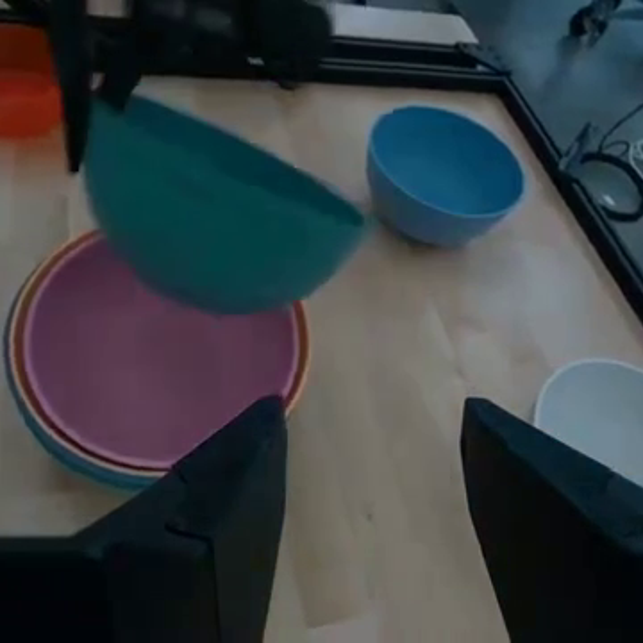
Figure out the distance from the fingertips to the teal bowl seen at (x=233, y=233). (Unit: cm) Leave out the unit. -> 14.8
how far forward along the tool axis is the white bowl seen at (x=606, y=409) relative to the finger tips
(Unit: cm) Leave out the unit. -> 29.4
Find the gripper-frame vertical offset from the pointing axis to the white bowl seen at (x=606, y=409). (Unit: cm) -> down by 15.9
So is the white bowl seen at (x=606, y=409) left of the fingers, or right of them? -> right
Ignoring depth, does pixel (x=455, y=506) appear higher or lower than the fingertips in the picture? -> lower
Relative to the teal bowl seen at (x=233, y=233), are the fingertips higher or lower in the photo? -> lower
